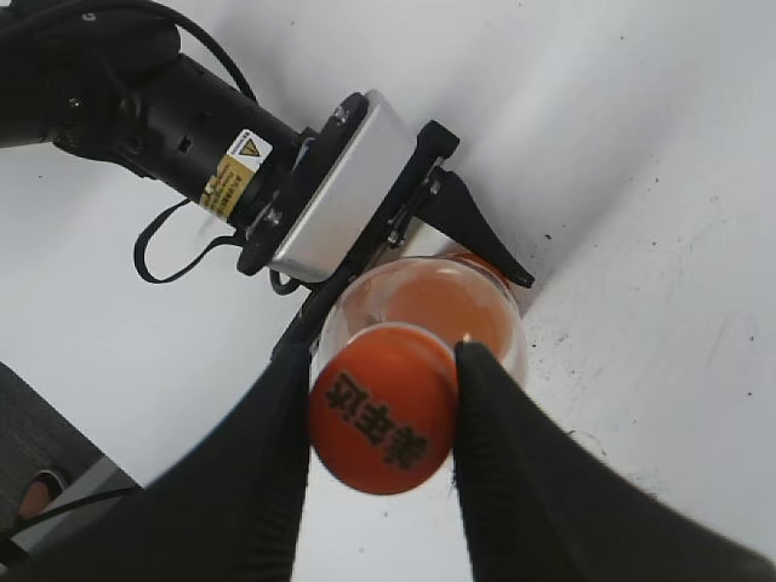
- Euclidean distance, fingertips → the orange cap near (383, 399) in centimetres? Number only.
= 1.1
